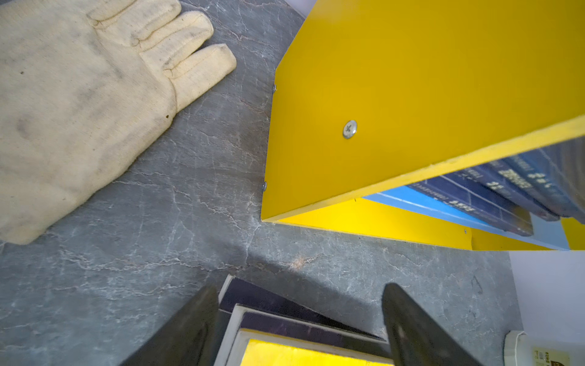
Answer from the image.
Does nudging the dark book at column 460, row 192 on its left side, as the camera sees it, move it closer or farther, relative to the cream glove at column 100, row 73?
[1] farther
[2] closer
1
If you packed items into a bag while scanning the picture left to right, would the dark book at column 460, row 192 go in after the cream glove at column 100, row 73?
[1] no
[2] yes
2
